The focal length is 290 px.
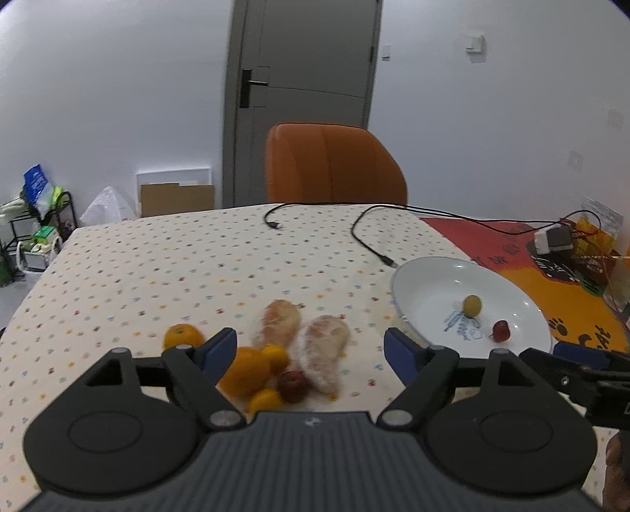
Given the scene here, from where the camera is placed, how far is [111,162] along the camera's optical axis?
4.377ft

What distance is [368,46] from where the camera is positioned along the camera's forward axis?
1430 mm

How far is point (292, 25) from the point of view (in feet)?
4.116

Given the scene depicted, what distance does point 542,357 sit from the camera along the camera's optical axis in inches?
4.87

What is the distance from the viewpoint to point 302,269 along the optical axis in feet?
1.264

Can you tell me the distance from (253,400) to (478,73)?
127.3 cm

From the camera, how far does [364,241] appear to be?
0.472m

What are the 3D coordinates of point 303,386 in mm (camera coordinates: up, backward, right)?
(-97, -217, -7)

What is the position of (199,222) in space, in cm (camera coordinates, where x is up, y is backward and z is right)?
(7.1, -48.0, -19.5)

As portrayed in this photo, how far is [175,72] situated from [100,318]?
5.072ft

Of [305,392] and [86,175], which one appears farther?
[86,175]

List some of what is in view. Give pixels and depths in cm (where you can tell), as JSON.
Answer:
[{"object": "small red fruit", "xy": [500, 330], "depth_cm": 27.5}, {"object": "white plate", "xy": [425, 284], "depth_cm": 35.0}, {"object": "black cable", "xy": [387, 260]}, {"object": "orange chair", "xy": [331, 165], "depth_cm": 76.4}, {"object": "dark red fruit", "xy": [291, 384], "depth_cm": 21.3}, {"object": "yellow-green fruit", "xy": [471, 304], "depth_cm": 31.5}]

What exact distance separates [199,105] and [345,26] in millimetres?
993

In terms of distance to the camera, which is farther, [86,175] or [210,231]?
[86,175]

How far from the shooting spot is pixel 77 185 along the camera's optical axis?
130.6 cm

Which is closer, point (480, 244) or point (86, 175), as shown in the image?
point (480, 244)

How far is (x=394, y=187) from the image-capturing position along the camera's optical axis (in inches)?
32.45

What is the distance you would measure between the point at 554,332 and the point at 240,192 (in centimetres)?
167.9
